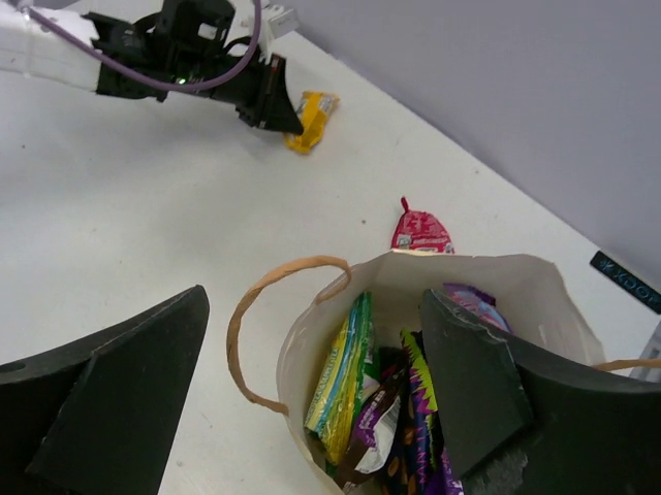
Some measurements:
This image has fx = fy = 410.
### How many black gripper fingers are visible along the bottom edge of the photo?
Two fingers

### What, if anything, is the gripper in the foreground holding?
The gripper in the foreground is open and does not appear to be holding anything.

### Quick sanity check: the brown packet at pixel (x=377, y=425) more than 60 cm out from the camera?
no

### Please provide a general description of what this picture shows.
The picture shows an open bag with handles containing colourful packets on a white surface, with robot gripper fingers in the foreground and another robotic arm beside a yellow packet in the background.

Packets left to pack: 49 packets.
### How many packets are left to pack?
There are 49 packets left to pack.

